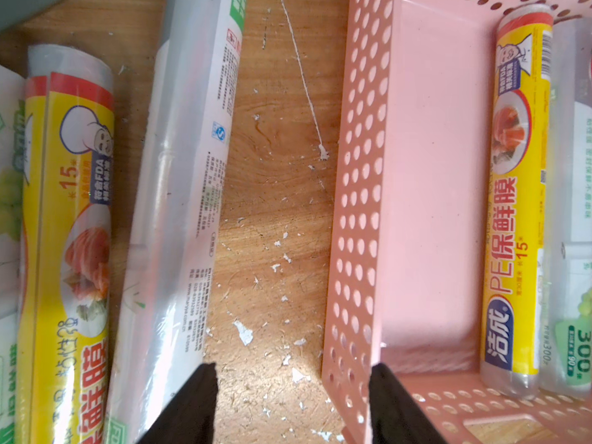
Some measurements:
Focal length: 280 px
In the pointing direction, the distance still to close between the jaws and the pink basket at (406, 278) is 5 inches.
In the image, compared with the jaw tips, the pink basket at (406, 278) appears higher.
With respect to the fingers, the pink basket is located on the right.
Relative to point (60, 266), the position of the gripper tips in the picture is lower.
